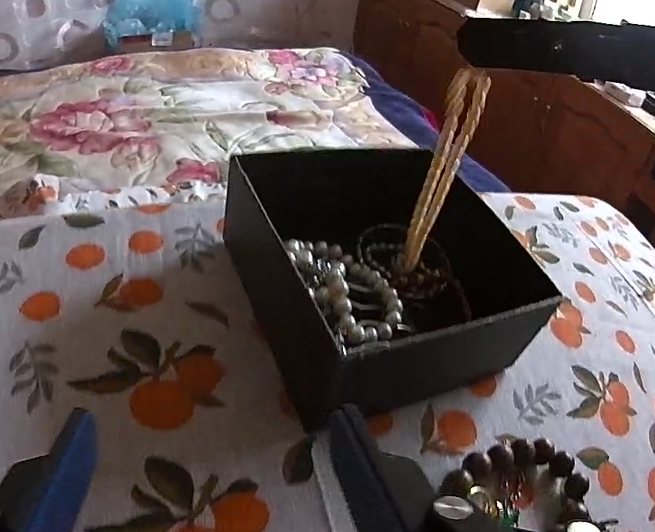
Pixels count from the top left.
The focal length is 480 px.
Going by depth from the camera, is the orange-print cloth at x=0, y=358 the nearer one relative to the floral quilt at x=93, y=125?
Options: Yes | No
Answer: Yes
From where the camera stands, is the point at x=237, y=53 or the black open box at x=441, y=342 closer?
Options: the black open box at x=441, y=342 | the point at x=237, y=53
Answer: the black open box at x=441, y=342
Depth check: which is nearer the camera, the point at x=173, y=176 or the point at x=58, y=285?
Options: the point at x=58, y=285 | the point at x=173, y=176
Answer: the point at x=58, y=285
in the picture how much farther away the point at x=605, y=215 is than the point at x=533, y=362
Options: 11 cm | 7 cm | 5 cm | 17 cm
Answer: 17 cm
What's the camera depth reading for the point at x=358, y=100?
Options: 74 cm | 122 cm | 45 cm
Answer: 122 cm
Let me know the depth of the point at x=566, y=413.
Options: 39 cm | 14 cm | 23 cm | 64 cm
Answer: 23 cm
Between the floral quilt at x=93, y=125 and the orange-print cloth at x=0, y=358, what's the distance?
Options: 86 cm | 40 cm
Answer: 86 cm
